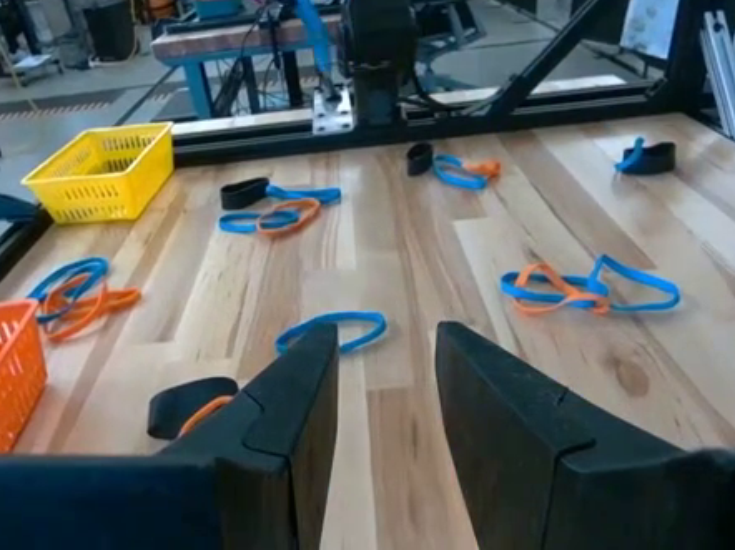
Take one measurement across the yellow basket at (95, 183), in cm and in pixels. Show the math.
Actual size: about 15.3 cm
Edges: (23, 180), (171, 169)
Size in pixels = sqrt((171 - 23)^2 + (180 - 169)^2) = 148 px
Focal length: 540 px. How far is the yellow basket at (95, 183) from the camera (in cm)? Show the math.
Depth = focal length * actual size / size in pixels = 540 * 15.3 / 148 = 55.8 cm
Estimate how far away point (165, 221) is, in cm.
54.6
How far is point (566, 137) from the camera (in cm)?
61.6
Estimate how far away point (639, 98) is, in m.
0.643
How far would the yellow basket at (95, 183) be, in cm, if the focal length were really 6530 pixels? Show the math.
Depth = focal length * actual size / size in pixels = 6530 * 15.3 / 148 = 675.1 cm
